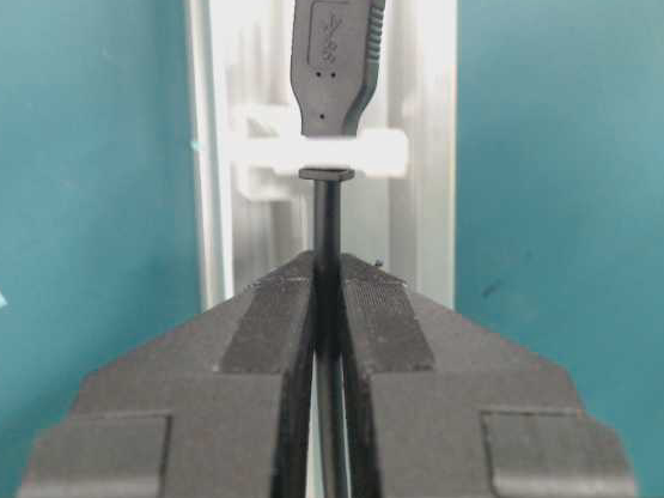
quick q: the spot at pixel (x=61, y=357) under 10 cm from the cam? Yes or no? no
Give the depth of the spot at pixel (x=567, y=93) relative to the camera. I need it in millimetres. 233 mm
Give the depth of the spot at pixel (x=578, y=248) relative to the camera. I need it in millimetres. 244 mm
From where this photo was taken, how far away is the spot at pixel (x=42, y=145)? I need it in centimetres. 18.0 cm
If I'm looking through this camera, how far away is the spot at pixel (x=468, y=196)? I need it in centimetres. 22.6 cm
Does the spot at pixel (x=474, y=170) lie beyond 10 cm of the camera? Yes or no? yes
